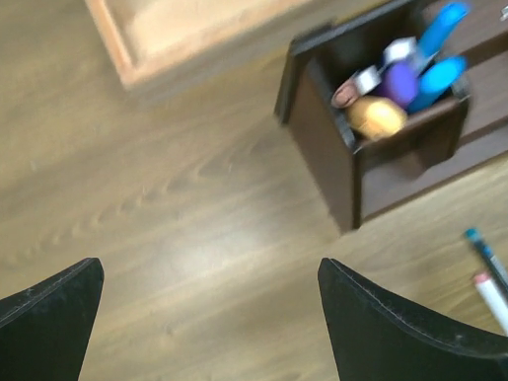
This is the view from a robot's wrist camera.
(1) Whether the organizer at pixel (484, 118) is to the gripper's right.
Solution: yes
(2) What forward distance along the tool axis separates the fingertips from the organizer at pixel (484, 118) (centimetres)? A rough figure will do.
Solution: 16
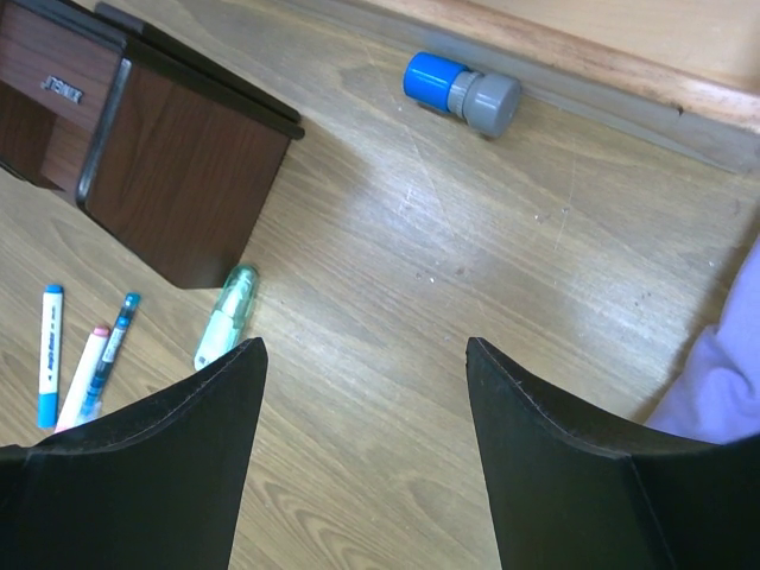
(3) Whether the white marker at pixel (54, 291) is to the gripper's right.
Solution: no
(4) What forward distance along the tool axis separates the fingertips from the green highlighter (centimetres)? A rough figure will do.
Solution: 12
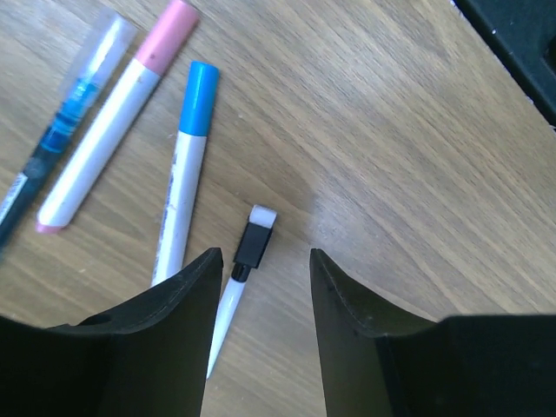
(5) Whether the white pen at pixel (200, 97) is to the gripper's right.
Solution: no
(6) What forward distance along the tool axis separates the fingertips from the white pen at pixel (200, 97) (centimetres)? A rough figure will do.
Solution: 5
